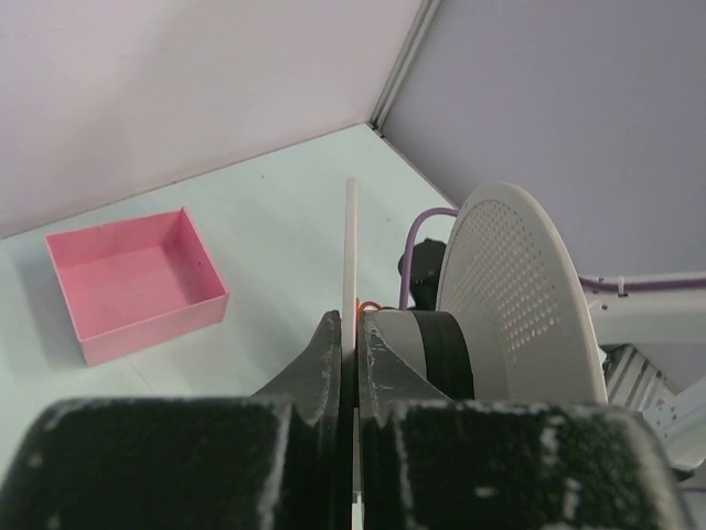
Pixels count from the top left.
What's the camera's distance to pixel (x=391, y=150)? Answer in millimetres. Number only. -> 961
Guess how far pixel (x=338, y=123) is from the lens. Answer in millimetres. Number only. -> 931
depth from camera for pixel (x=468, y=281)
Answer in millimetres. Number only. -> 204
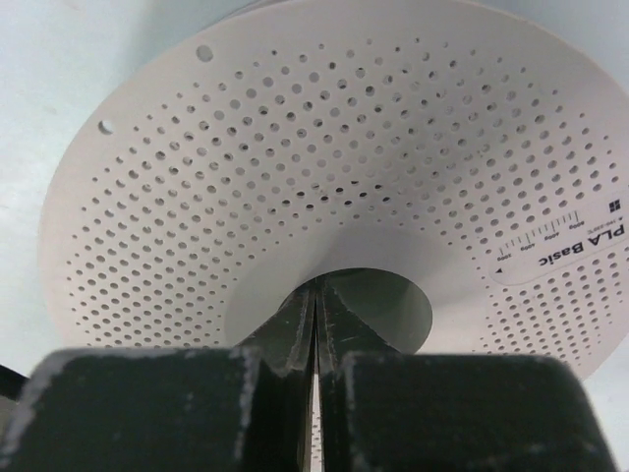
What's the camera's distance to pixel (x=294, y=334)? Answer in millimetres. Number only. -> 87
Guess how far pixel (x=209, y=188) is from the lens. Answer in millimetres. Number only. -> 105
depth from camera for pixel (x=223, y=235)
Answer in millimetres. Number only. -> 111
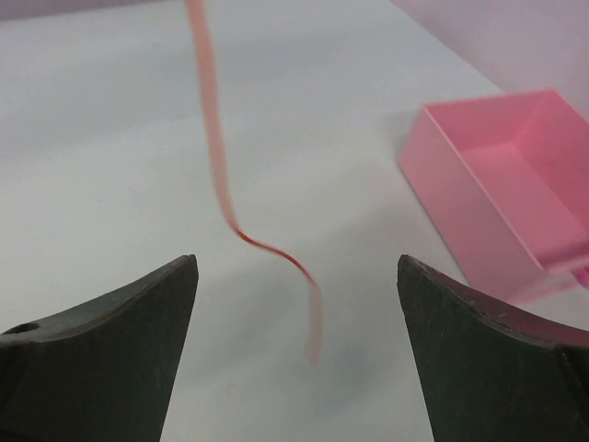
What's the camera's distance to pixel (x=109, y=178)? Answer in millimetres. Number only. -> 318
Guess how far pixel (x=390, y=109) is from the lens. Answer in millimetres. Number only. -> 417
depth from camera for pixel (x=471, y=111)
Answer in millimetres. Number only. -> 331
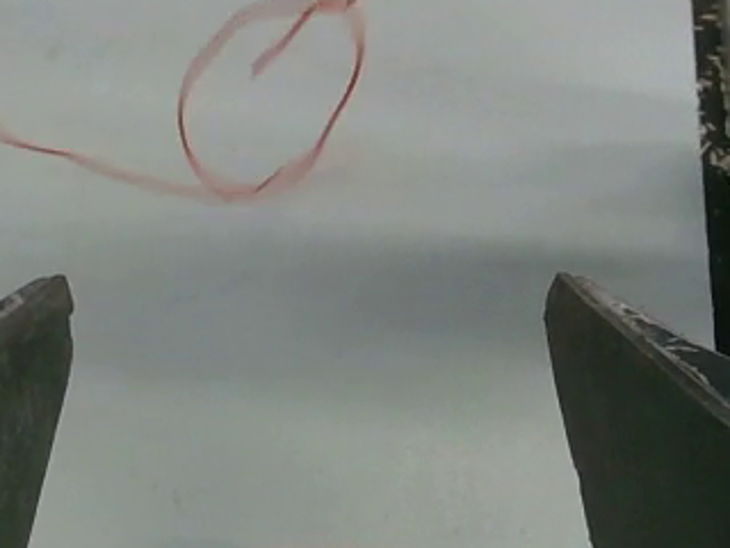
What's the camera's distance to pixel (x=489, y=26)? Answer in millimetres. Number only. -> 639
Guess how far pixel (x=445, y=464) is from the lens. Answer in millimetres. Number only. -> 494
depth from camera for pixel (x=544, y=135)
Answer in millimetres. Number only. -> 591
